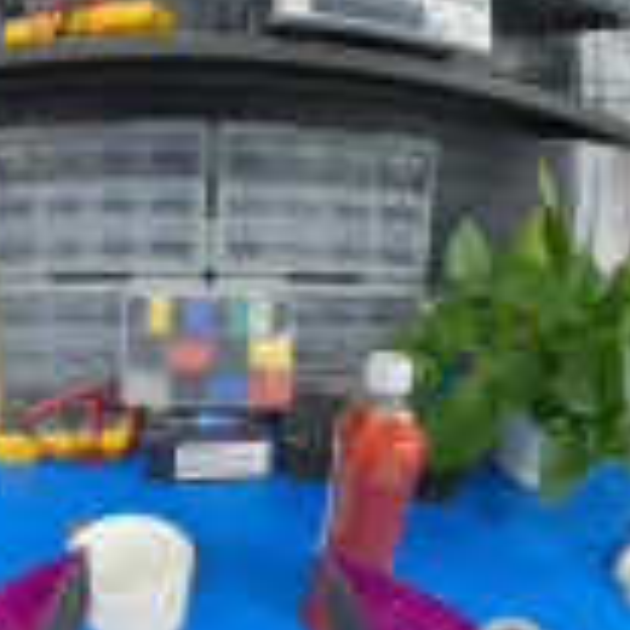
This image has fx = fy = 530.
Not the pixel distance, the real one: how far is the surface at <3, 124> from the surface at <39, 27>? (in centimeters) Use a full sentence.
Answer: A string stretched from the surface at <3, 124> to the surface at <39, 27> would measure 26.6 cm.
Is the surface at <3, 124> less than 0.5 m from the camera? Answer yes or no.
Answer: no
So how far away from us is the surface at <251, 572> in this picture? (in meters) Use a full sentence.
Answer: Measured from the camera, the surface at <251, 572> is 0.428 m away.
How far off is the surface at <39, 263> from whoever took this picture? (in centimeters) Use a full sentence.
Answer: The z-distance from the camera to the surface at <39, 263> is 57.0 cm.
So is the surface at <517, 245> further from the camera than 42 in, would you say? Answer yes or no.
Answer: no
